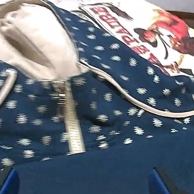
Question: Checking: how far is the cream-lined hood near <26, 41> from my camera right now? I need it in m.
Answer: Looks like 0.242 m.

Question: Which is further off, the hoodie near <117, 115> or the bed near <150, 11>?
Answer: Farther: the bed

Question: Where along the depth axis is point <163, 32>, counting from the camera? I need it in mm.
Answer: 406 mm or so.

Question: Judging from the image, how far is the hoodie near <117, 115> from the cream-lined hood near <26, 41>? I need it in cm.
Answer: approx 14.5 cm

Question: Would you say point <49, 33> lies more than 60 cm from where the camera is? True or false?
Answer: False.

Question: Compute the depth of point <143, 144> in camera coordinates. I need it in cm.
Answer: I'd say 23.2 cm.

